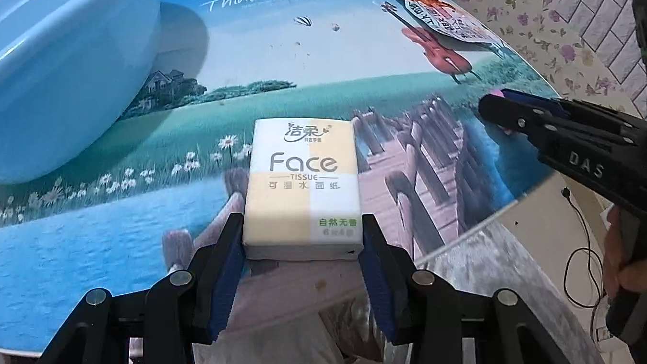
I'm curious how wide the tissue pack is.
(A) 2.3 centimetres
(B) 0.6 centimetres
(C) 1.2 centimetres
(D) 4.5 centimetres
(D)
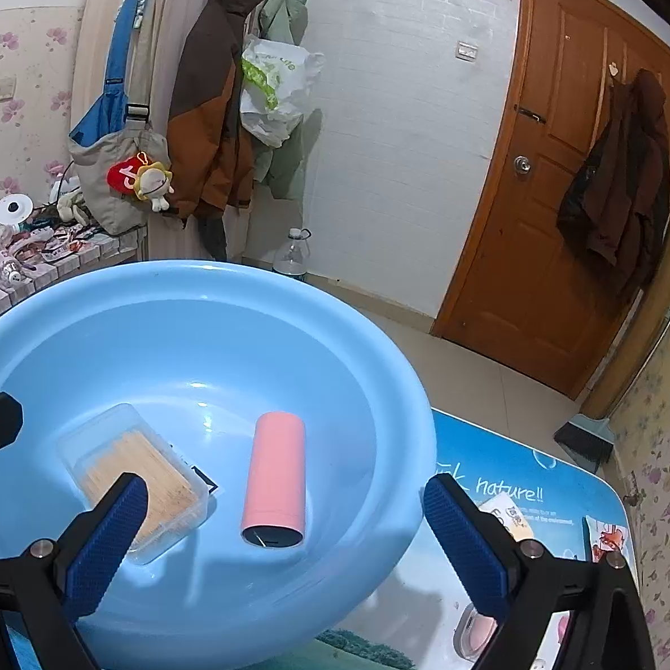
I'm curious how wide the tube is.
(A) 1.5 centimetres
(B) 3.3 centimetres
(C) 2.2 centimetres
(B)
